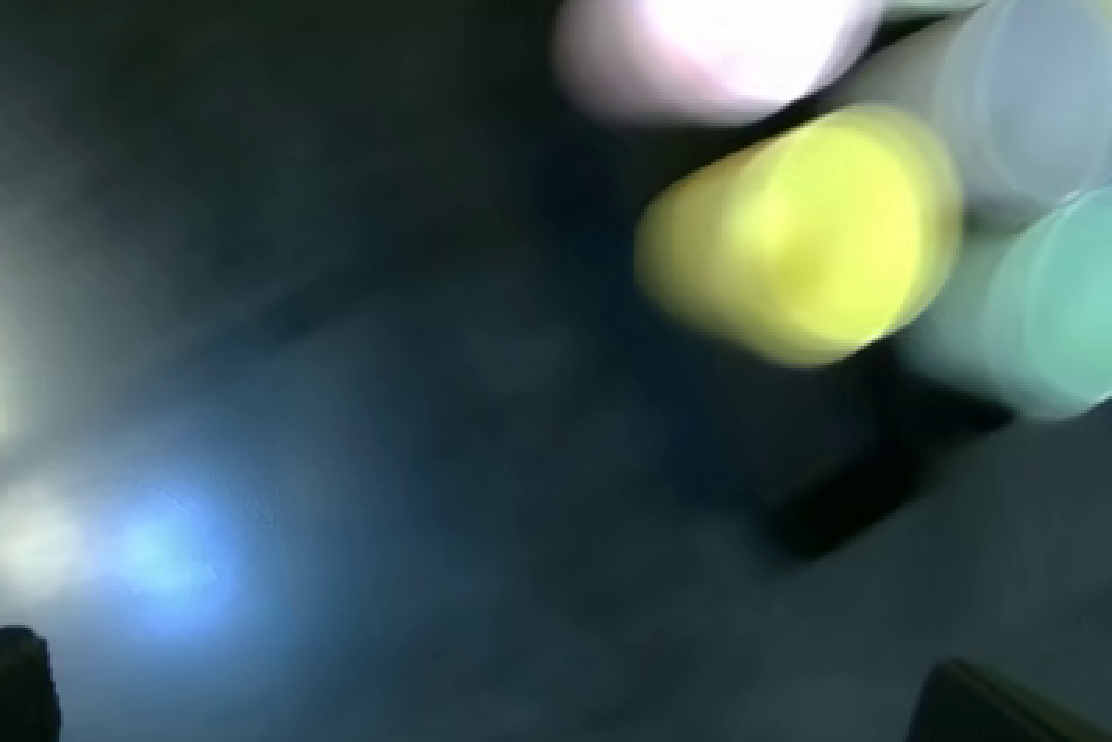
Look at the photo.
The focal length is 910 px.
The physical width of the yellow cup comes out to 3 in.
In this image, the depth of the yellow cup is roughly 11 in.
